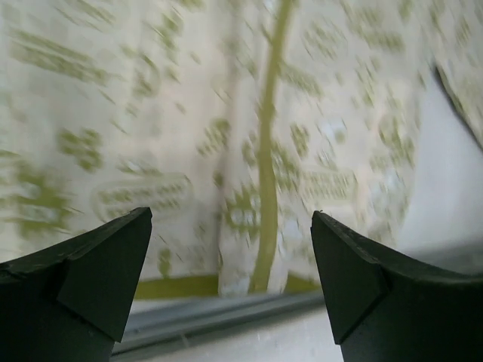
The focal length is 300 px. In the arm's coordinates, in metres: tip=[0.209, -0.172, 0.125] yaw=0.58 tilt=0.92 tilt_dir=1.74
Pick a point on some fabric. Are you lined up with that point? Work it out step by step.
Fabric: at (237, 117)
Spot straight below the gripper: (175, 196)
Offset right in the picture: about 0.053 m
Offset up in the picture: about 0.068 m
Picture right, in the arm's axes = (cos(yaw), sin(yaw)) = (cos(0.58), sin(0.58)) = (0.836, 0.548)
Picture up, in the arm's axes = (-sin(yaw), cos(yaw)) = (-0.548, 0.836)
Move = offset right * picture right + offset up * picture up = 0.053 * (0.836, 0.548) + 0.068 * (-0.548, 0.836) = (0.007, 0.086) m
Target = tip + move = (0.209, -0.172) + (0.007, 0.086) = (0.216, -0.086) m
Length of the move = sqrt(0.007^2 + 0.086^2) = 0.086 m
Lined up (within 0.02 m)? 0.086 >= 0.02, so no
